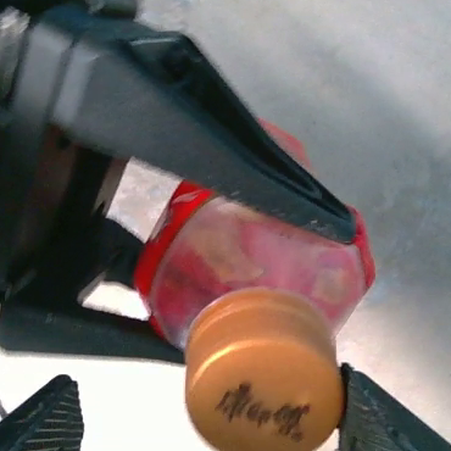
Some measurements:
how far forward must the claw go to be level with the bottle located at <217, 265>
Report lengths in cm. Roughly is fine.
About 3 cm along the axis.
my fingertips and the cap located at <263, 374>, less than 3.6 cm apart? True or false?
true
